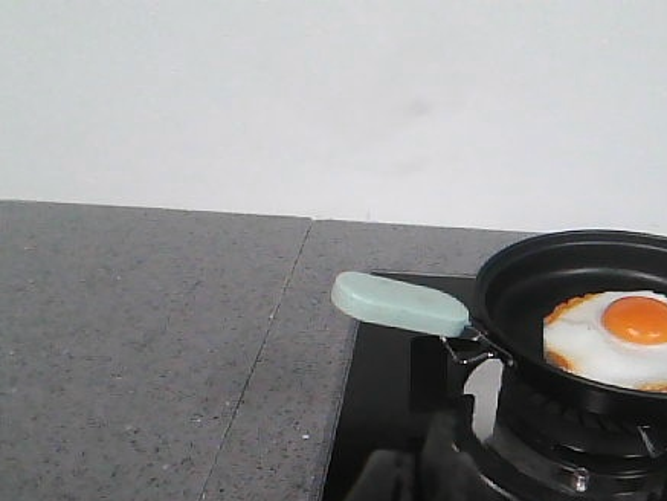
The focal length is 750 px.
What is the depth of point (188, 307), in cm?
53.1
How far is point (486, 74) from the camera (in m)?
0.592
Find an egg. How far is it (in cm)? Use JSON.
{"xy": [635, 339], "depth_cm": 37.7}
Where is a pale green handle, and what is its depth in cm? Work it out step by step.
Position in the image: (374, 298)
Endpoints: (333, 290), (469, 320)
Size in the image = √((469 - 333)² + (320 - 290)²) = 139 px
Real size ≈ 6.3 cm
Distance from the camera = focal length × real size / size in the image = 750 × 6.3 / 139 = 34.0 cm
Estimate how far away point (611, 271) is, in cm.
46.0
